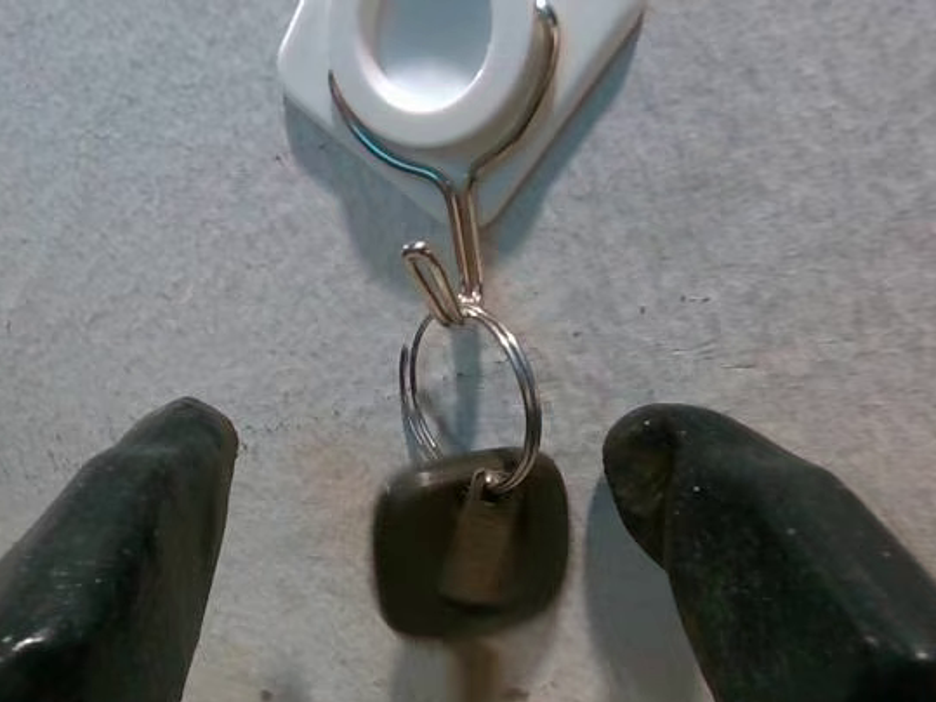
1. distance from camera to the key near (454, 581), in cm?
11.2 centimetres
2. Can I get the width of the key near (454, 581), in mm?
32 millimetres
